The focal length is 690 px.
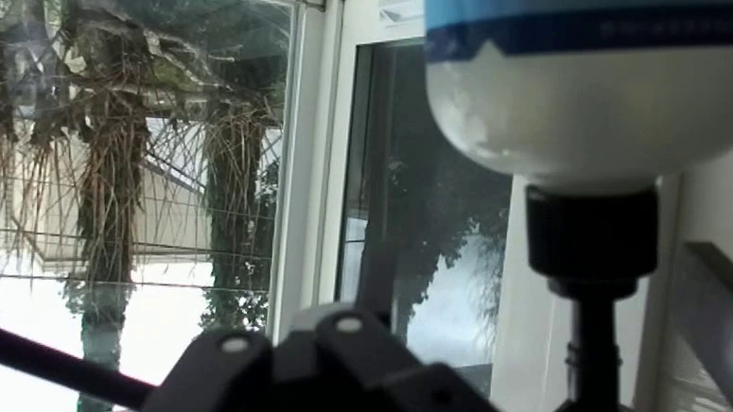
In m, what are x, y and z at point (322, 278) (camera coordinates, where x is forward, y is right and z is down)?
(0.572, -0.035, 0.059)

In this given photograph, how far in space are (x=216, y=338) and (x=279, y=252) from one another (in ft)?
1.56

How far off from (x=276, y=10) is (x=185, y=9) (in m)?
0.07

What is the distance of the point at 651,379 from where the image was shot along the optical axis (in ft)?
0.95

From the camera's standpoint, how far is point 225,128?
1.824 feet

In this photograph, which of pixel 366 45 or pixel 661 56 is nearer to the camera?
pixel 661 56

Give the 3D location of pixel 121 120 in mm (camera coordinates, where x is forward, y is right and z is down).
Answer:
(517, -178, -63)

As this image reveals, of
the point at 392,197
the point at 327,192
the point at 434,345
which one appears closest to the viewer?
the point at 434,345

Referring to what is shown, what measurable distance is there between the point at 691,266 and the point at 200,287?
461 millimetres

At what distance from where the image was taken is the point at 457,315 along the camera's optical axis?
0.44 m

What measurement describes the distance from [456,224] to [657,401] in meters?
0.18

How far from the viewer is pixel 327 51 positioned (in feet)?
1.79

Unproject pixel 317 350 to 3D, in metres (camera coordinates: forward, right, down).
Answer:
(0.119, -0.008, 0.025)

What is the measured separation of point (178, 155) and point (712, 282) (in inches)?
17.99

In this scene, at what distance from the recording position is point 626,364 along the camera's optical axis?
291mm

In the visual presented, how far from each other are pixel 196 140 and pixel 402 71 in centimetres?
17.0

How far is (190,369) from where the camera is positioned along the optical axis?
10.9 cm

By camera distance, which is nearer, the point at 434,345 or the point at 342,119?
the point at 434,345

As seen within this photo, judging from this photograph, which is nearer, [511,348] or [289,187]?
[511,348]

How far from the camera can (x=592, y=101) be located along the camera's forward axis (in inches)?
3.90

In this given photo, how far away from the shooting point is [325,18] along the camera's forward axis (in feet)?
1.79

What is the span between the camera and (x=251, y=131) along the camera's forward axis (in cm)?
56.5

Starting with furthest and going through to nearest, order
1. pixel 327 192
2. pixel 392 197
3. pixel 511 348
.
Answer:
pixel 327 192 > pixel 392 197 > pixel 511 348
